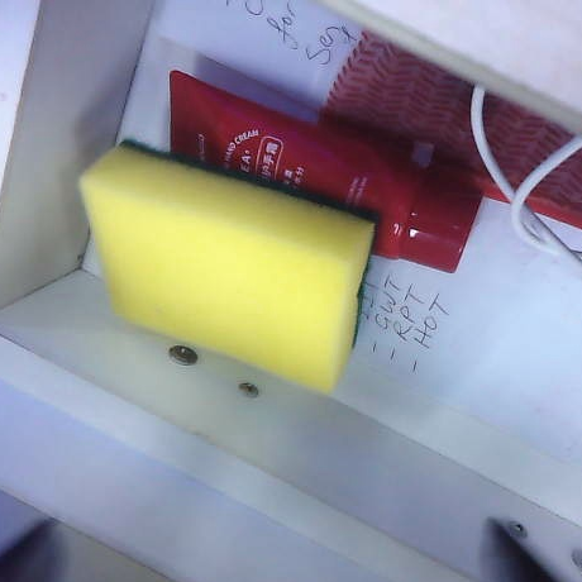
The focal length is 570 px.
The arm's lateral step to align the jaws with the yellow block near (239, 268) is 2 cm left.
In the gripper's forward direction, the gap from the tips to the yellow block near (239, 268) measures 11 cm.
